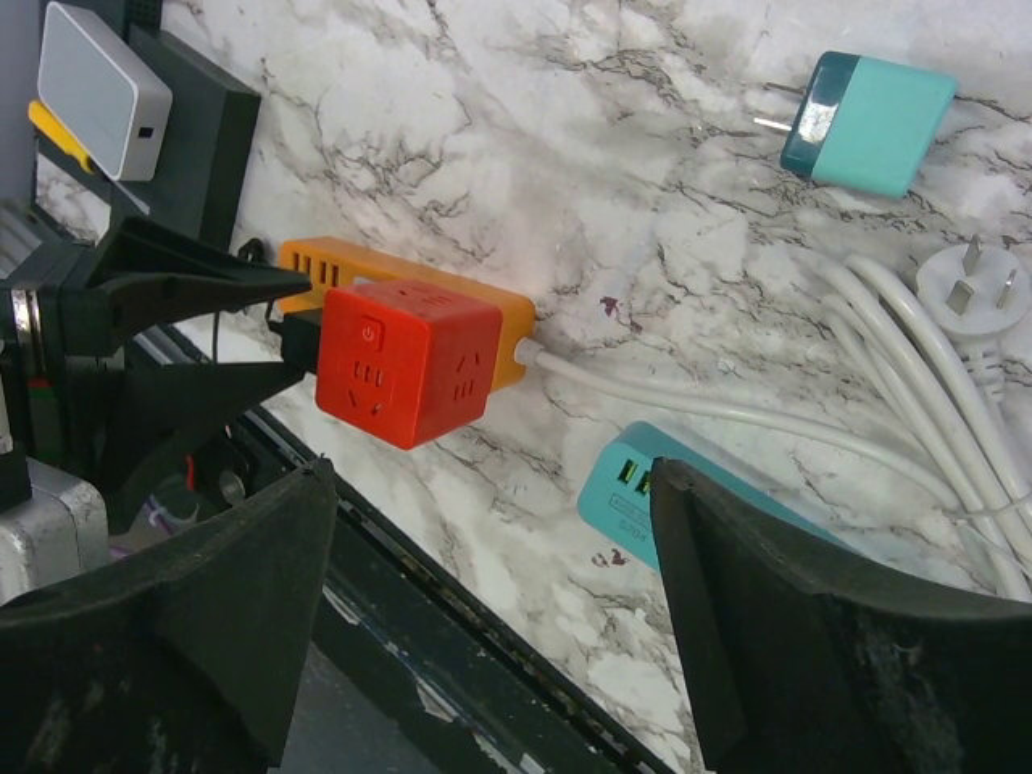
Prompt: What's the distance from my viewpoint to the teal charger?
Response: The depth of the teal charger is 21.5 cm.

Prompt: Tell me how wide the teal charger is.
Response: The estimated width of the teal charger is 4.5 cm.

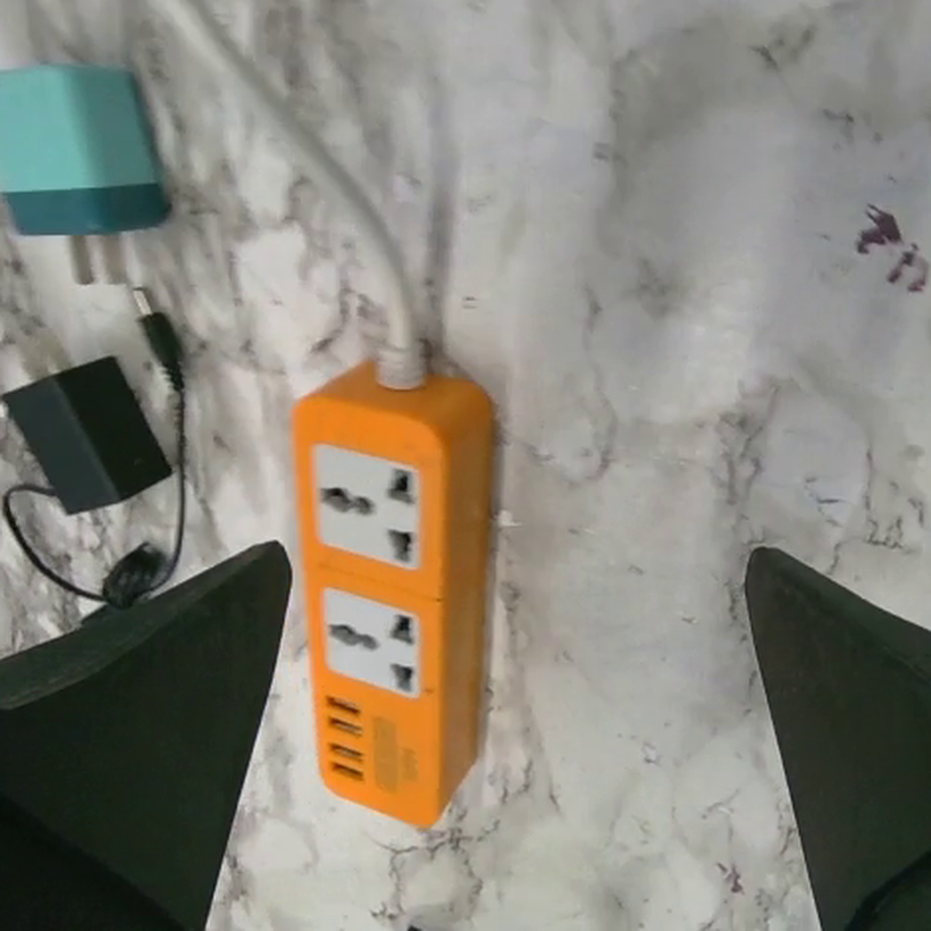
Prompt: What's the distance from my viewpoint to the black adapter?
Response: The depth of the black adapter is 26.3 cm.

Prompt: Tell me how wide the black adapter is.
Response: The estimated width of the black adapter is 4.0 cm.

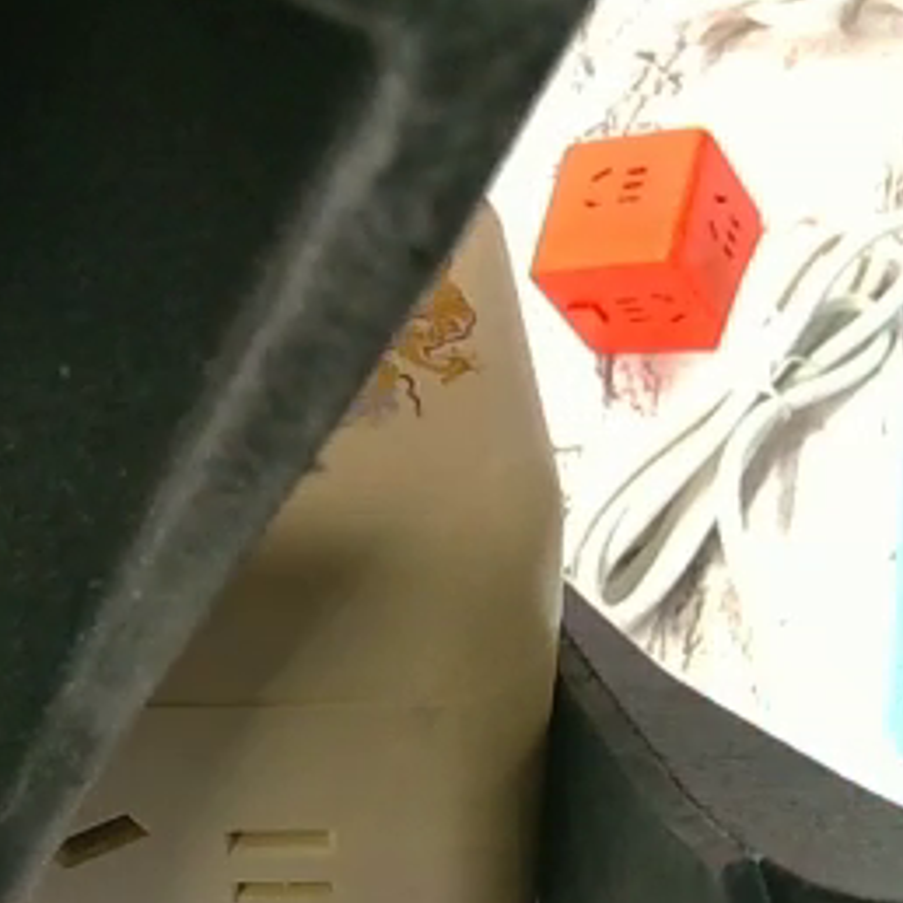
Prompt: What's the distance from my viewpoint to the red cube?
Response: The depth of the red cube is 47.5 cm.

Prompt: Tell me how wide the red cube is.
Response: The estimated width of the red cube is 8.7 cm.

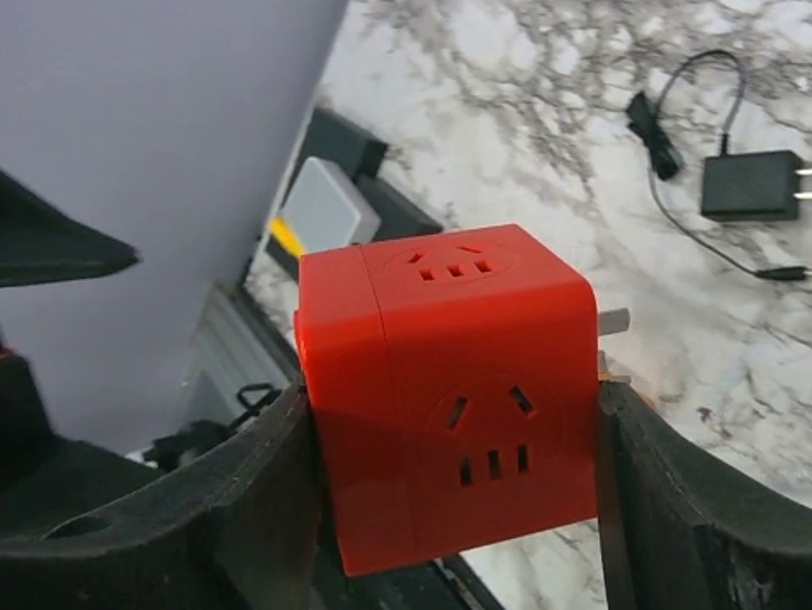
Prompt: What's the distance from my viewpoint to the red cube?
Response: The depth of the red cube is 12.6 cm.

